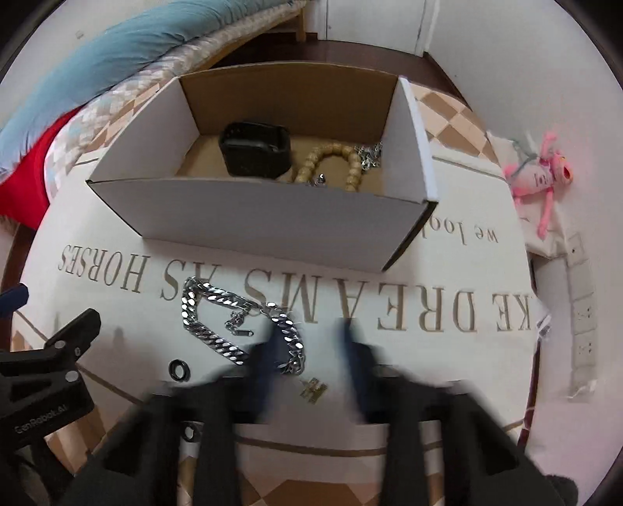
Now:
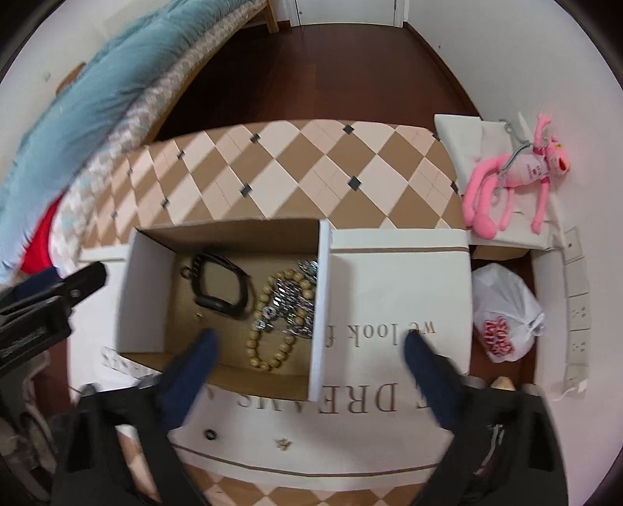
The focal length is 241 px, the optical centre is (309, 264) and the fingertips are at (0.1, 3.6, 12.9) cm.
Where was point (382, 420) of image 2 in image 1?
[464, 344]
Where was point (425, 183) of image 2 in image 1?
[462, 127]
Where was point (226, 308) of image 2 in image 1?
[269, 150]
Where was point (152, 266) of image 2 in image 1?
[173, 124]
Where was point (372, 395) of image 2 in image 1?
[449, 304]
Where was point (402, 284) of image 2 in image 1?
[459, 189]
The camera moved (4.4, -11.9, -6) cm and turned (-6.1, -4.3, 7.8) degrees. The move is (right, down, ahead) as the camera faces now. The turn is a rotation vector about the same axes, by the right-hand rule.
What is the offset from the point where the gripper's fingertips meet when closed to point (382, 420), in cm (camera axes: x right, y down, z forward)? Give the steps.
In image 1: (464, 344)
Lens distortion: too large to triangulate
Estimated depth ≈ 17.9 cm
Right of the camera ≈ 6.6 cm
Down from the camera ≈ 14.3 cm
Offset = (right, down, depth) − fingertips = (6.6, 14.3, 17.9) − (0.1, 3.6, 12.9) = (6.5, 10.7, 5.0) cm
Between the fingers? no
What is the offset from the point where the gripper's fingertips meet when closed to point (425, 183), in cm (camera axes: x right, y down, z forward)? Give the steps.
In image 1: (462, 127)
Lens distortion: too large to triangulate
Estimated depth ≈ 23.6 cm
Right of the camera ≈ 12.9 cm
Down from the camera ≈ -9.1 cm
Offset = (right, down, depth) − fingertips = (12.9, -9.1, 23.6) − (0.1, 3.6, 12.9) = (12.8, -12.7, 10.7) cm
Between the fingers? no
